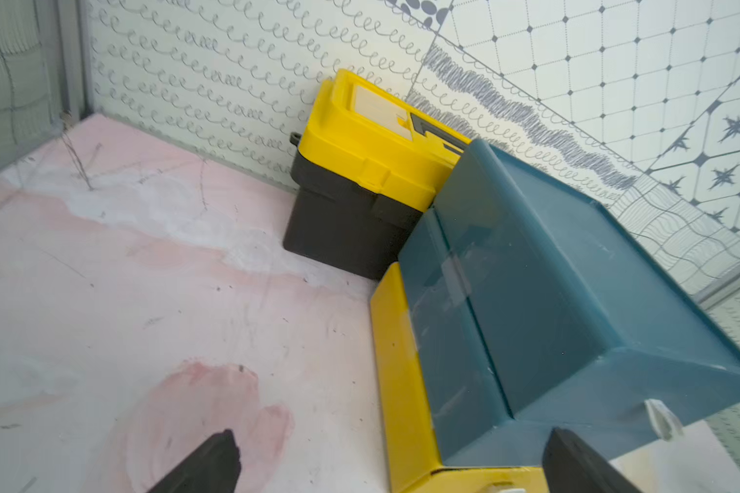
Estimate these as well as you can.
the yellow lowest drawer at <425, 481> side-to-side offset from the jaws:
26 millimetres right.
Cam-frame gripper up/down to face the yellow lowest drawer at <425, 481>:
Down.
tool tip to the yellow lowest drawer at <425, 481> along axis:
91 millimetres.
